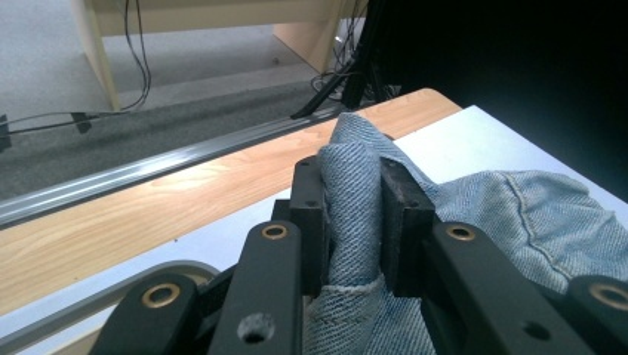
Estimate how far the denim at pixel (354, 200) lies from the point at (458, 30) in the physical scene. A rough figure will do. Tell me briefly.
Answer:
Around 135cm, point to point.
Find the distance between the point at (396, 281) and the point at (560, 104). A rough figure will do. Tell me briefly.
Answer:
Looks like 117cm.
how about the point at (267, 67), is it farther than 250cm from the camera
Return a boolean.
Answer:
false
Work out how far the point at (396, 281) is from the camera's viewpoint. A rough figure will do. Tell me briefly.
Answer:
Looks like 8cm.
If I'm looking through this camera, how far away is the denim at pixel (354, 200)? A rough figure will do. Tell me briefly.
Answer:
It's 9cm away.
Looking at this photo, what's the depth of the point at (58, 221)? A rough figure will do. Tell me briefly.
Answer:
That's 32cm.
